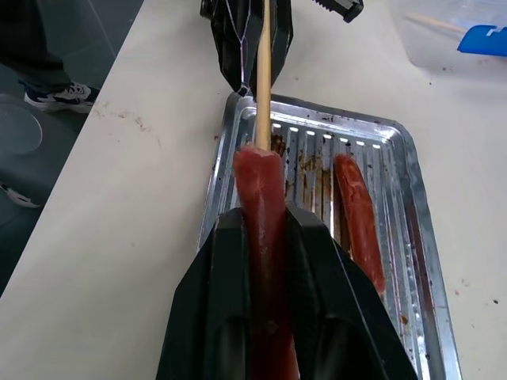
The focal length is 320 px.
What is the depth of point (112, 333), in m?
0.149
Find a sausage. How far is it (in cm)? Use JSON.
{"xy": [358, 205], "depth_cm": 18.9}
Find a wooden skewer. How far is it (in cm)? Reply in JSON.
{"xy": [263, 130], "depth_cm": 11.9}
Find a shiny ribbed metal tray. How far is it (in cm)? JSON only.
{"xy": [310, 132], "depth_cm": 22.4}
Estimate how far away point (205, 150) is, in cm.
20.7
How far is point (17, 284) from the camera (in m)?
0.152
